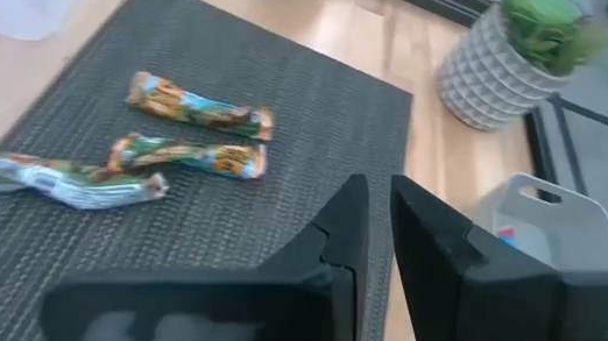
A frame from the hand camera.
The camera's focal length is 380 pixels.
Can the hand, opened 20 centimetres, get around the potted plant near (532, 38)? Yes
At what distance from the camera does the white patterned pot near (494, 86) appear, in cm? The white patterned pot near (494, 86) lies at roughly 45.4 centimetres from the camera.
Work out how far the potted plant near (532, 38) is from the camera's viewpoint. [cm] The range from the camera to the potted plant near (532, 38) is 41.9 centimetres.
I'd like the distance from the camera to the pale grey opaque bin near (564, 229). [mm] In camera coordinates, the pale grey opaque bin near (564, 229) has a depth of 442 millimetres.
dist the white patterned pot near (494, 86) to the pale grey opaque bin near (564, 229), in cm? Straight-line distance, the white patterned pot near (494, 86) to the pale grey opaque bin near (564, 229): 18.8 centimetres.
